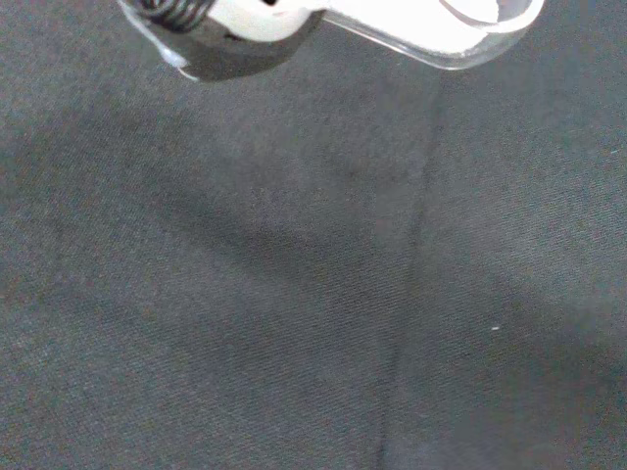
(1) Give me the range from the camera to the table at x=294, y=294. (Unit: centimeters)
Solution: 15.2 centimeters
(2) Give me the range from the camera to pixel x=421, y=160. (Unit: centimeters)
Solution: 18.3 centimeters
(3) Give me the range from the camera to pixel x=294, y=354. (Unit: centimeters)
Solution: 14.5 centimeters
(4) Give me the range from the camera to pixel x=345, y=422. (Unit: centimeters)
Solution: 14.0 centimeters
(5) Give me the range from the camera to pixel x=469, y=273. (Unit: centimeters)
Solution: 16.8 centimeters
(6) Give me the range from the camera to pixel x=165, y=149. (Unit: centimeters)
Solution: 16.3 centimeters
